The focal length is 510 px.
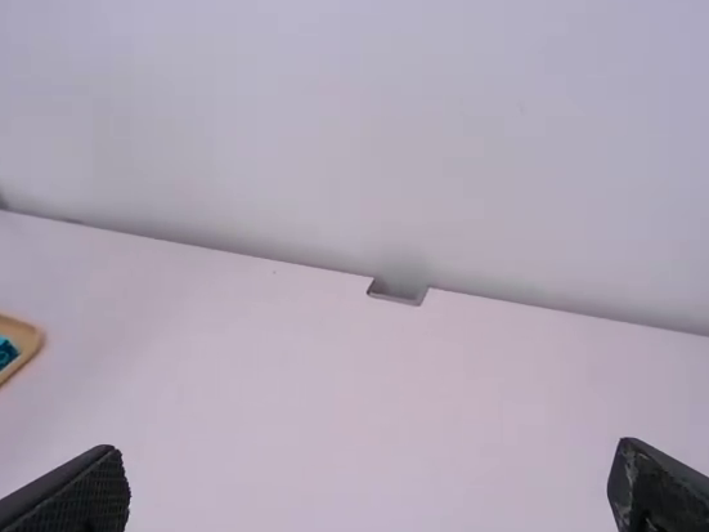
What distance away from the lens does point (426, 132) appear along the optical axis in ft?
1.55

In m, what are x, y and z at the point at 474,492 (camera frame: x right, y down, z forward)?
(0.090, 0.170, 0.369)

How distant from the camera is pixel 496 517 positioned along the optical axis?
0.35m

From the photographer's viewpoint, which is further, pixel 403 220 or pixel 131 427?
pixel 403 220

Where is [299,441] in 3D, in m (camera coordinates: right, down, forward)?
(-0.047, 0.150, 0.426)

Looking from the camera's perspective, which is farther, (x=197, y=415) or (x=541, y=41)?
(x=197, y=415)

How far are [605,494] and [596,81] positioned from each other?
0.31 m

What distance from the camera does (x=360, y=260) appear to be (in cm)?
60.8

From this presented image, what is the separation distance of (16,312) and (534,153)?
62.6 centimetres

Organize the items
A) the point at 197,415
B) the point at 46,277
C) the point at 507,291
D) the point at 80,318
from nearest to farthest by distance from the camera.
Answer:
1. the point at 197,415
2. the point at 507,291
3. the point at 80,318
4. the point at 46,277

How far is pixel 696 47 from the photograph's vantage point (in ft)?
1.14

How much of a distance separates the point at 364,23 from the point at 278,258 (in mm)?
322

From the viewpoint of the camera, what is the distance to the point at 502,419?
0.41 metres

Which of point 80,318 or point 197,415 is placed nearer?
point 197,415

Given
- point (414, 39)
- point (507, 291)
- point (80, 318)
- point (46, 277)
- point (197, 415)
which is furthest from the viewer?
point (46, 277)

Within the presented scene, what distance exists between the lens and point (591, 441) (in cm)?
38.7

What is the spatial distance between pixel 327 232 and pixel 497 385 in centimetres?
26.9

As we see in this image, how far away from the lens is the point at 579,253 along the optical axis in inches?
18.97

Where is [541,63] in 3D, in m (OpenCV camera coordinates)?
(0.146, -0.158, 0.397)

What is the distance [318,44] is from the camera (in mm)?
465

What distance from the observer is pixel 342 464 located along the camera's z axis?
0.40 meters

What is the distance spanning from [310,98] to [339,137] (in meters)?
0.05

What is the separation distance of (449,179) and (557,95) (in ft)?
0.41
